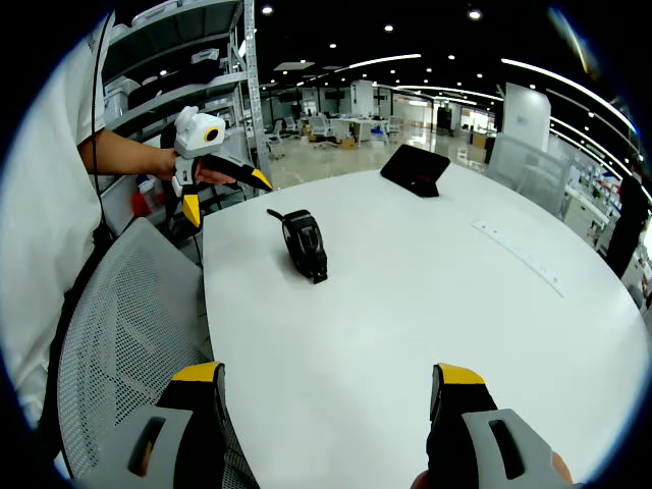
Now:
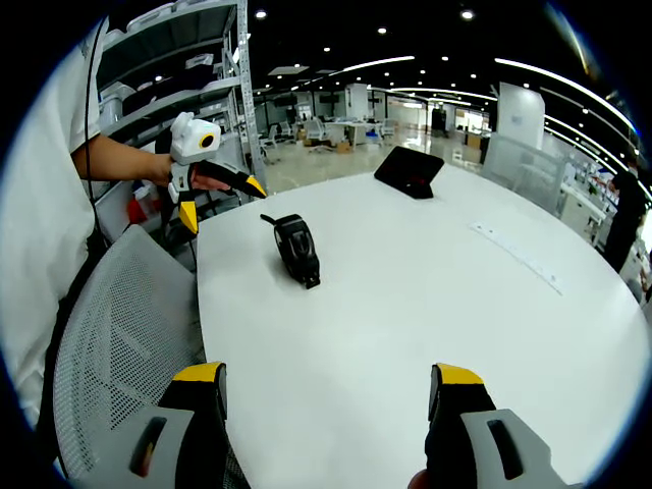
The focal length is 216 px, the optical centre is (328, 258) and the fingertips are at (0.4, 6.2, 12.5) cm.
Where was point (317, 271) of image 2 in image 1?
[325, 266]
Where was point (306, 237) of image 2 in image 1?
[314, 233]
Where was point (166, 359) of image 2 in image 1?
[172, 352]
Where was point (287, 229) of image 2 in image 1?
[296, 224]
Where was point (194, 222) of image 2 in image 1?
[197, 216]
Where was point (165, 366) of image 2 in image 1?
[172, 359]
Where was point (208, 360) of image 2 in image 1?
[213, 352]
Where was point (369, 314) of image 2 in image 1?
[374, 310]
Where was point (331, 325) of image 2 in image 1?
[337, 321]
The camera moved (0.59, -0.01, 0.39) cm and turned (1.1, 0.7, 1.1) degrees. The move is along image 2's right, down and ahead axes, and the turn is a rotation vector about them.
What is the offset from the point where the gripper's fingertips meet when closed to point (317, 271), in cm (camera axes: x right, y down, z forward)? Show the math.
Same point in image 1: (325, 266)
Lens distortion: small
With the camera's turn undone = (325, 266) rotated by (-1.1, -0.7, -1.1) degrees = (323, 270)
Shift in x = 323 − 317 = 6 px, too small to triangulate
Estimated depth ≈ 31.7 cm
Right of the camera = (x − centre x) × depth ÷ focal length = (317 − 328) × 31.7 ÷ 216 = -1.6 cm
Down from the camera = (y − centre y) × depth ÷ focal length = (271 − 258) × 31.7 ÷ 216 = 1.9 cm
Offset = (right, down, depth) − fingertips = (-1.6, 1.9, 31.7) − (0.4, 6.2, 12.5) = (-2.0, -4.3, 19.2) cm
Is that point where the fingertips would close? no
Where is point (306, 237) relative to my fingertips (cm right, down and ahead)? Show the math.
Same point in image 1: (314, 233)
Lens distortion: small
With the camera's turn undone = (314, 233) rotated by (-1.1, -0.7, -1.1) degrees = (311, 237)
Shift in x = 311 − 306 = 5 px, too small to triangulate
Estimated depth ≈ 30.5 cm
Right of the camera = (x − centre x) × depth ÷ focal length = (306 − 328) × 30.5 ÷ 216 = -3.1 cm
Down from the camera = (y − centre y) × depth ÷ focal length = (237 − 258) × 30.5 ÷ 216 = -3.0 cm
Offset = (right, down, depth) − fingertips = (-3.1, -3.0, 30.5) − (0.4, 6.2, 12.5) = (-3.5, -9.2, 18.0) cm
Is that point where the fingertips would close? no
